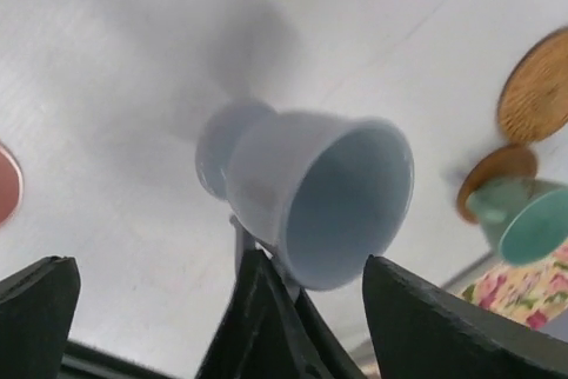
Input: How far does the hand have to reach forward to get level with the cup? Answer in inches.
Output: 3.9 inches forward.
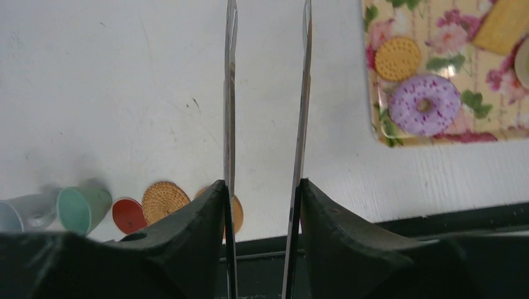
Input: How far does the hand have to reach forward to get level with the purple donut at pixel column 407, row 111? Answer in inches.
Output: 5.3 inches forward.
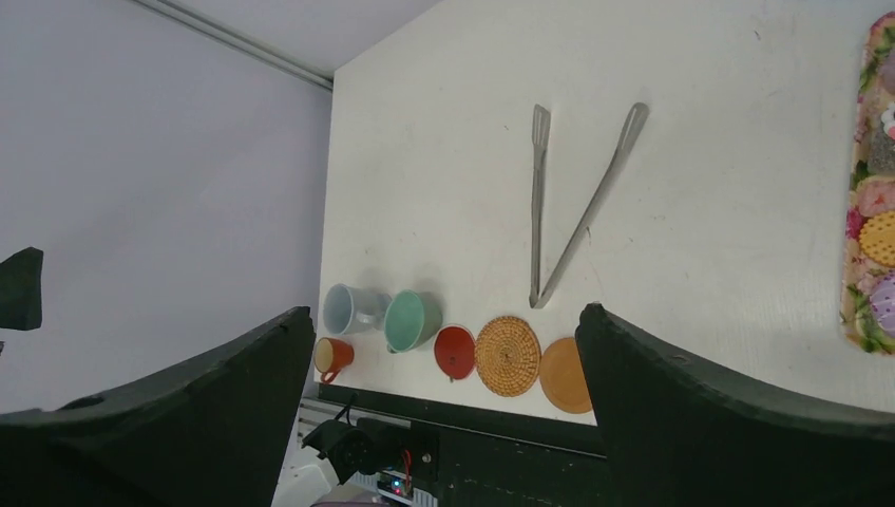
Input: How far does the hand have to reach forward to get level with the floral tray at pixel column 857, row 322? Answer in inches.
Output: 4.7 inches forward.
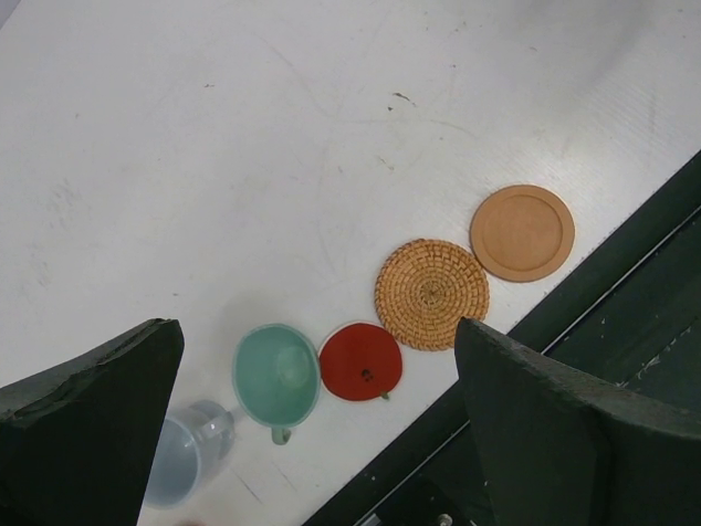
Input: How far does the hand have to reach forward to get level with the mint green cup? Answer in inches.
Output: 5.9 inches forward.
